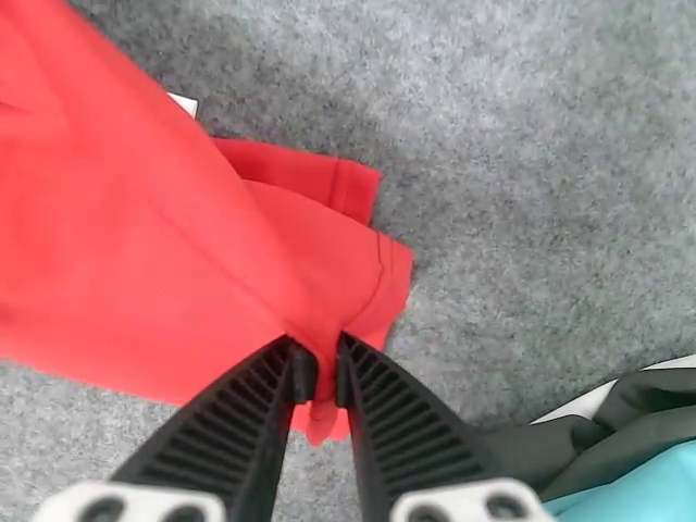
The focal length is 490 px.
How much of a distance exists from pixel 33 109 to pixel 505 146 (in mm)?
177

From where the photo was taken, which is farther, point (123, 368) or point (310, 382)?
point (123, 368)

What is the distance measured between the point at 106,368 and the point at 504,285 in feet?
0.54

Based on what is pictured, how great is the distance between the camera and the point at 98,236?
17.6 cm

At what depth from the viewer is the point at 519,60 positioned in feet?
0.65

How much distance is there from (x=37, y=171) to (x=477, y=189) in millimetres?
167

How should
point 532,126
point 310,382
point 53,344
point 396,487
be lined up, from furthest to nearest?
point 532,126 > point 53,344 > point 310,382 > point 396,487

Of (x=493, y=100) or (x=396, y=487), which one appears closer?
(x=396, y=487)

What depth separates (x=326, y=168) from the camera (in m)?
0.19

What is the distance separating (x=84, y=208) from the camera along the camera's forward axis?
17.4 centimetres

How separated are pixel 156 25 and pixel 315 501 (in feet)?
0.70

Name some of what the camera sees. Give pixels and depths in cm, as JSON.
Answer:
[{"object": "dark garment", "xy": [544, 446], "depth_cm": 20.8}]

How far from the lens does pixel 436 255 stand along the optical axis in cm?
21.3

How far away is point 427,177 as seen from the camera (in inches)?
8.09

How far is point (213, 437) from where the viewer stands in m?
0.09

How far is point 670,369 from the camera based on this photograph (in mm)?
216

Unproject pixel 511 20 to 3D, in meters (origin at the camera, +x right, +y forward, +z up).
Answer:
(0.061, 0.195, 0.096)

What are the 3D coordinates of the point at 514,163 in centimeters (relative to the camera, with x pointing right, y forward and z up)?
(6.6, 20.8, 4.1)
